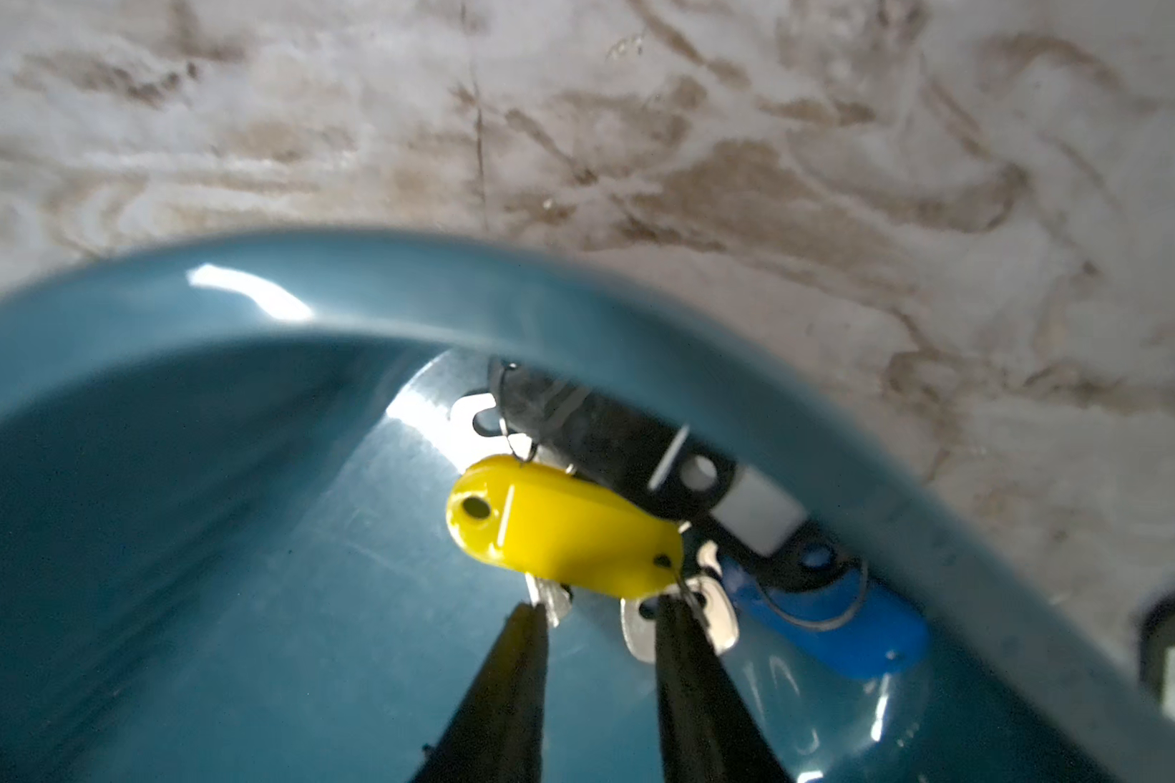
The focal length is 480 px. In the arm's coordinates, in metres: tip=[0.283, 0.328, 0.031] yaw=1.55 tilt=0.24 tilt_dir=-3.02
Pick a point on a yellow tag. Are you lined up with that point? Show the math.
Yellow tag: pixel (564, 527)
Going straight down, the gripper lands at: (606, 606)
Error right in the image ≈ -0.008 m
Error up in the image ≈ 0.017 m
Image right, in the arm's axes = (cos(yaw), sin(yaw)) = (cos(1.55), sin(1.55)) = (0.021, 1.000)
Image up, in the arm's axes = (-sin(yaw), cos(yaw)) = (-1.000, 0.021)
Move = error right × image right + error up × image up = -0.008 × (0.021, 1.000) + 0.017 × (-1.000, 0.021) = (-0.017, -0.008) m
Goal = tip + move = (0.283, 0.328) + (-0.017, -0.008) = (0.266, 0.320) m
Distance to move = √((-0.017)² + (-0.008)²) = 0.019 m
Lined up (within 0.02 m)? 0.019 < 0.02, so yes
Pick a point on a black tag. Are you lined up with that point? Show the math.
Black tag: pixel (595, 430)
Going straight down, the gripper lands at: (606, 606)
Error right in the image ≈ -0.002 m
Error up in the image ≈ 0.038 m
Image right, in the arm's axes = (cos(yaw), sin(yaw)) = (cos(1.55), sin(1.55)) = (0.021, 1.000)
Image up, in the arm's axes = (-sin(yaw), cos(yaw)) = (-1.000, 0.021)
Move = error right × image right + error up × image up = -0.002 × (0.021, 1.000) + 0.038 × (-1.000, 0.021) = (-0.038, -0.001) m
Goal = tip + move = (0.283, 0.328) + (-0.038, -0.001) = (0.245, 0.327) m
Distance to move = √((-0.038)² + (-0.001)²) = 0.038 m
Lined up (within 0.02 m)? 0.038 ≥ 0.02, so no
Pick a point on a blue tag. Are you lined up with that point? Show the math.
Blue tag: pixel (874, 638)
Going straight down, the gripper lands at: (606, 606)
Error right in the image ≈ 0.056 m
Error up in the image ≈ -0.006 m
Image right, in the arm's axes = (cos(yaw), sin(yaw)) = (cos(1.55), sin(1.55)) = (0.021, 1.000)
Image up, in the arm's axes = (-sin(yaw), cos(yaw)) = (-1.000, 0.021)
Move = error right × image right + error up × image up = 0.056 × (0.021, 1.000) + (-0.006) × (-1.000, 0.021) = (0.007, 0.056) m
Goal = tip + move = (0.283, 0.328) + (0.007, 0.056) = (0.290, 0.384) m
Distance to move = √(0.007² + 0.056²) = 0.056 m
Lined up (within 0.02 m)? 0.056 ≥ 0.02, so no
